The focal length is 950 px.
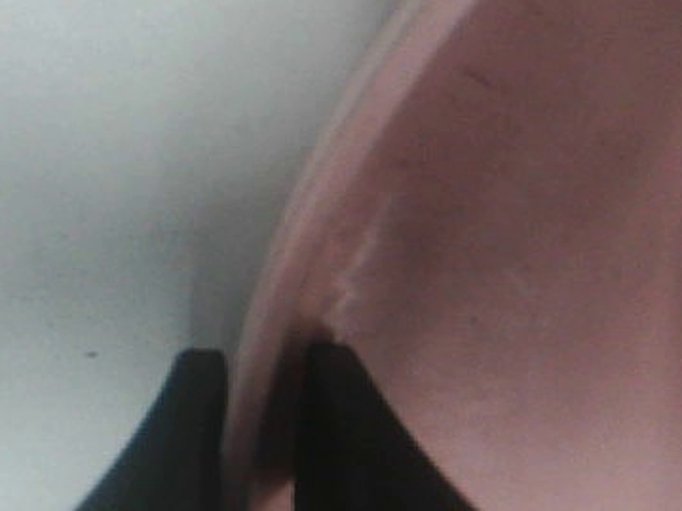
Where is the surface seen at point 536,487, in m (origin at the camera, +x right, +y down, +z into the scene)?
(0.025, 0.030, 0.131)

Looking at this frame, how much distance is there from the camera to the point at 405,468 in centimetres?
9.2

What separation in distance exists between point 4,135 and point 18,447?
0.044m

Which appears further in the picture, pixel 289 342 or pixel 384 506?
pixel 289 342

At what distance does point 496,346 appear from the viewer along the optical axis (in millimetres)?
122

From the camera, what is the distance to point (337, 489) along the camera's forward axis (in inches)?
3.55

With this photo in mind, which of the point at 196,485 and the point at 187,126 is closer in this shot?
the point at 196,485

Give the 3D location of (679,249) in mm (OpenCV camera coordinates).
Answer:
(41, -1, 121)

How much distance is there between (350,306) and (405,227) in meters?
0.012

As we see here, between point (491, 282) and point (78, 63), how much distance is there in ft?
0.182

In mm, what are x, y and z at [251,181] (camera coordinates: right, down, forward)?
(-11, -9, 115)

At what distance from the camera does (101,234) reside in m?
0.115

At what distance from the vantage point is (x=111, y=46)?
10.6 centimetres

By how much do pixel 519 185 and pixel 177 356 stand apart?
4.5 centimetres

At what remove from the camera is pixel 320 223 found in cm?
10.9

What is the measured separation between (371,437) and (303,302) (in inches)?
0.85

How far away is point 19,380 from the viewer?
12.3cm

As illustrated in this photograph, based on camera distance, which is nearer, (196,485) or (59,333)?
(196,485)

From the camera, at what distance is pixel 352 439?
95mm

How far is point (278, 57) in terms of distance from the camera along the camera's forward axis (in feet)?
0.359
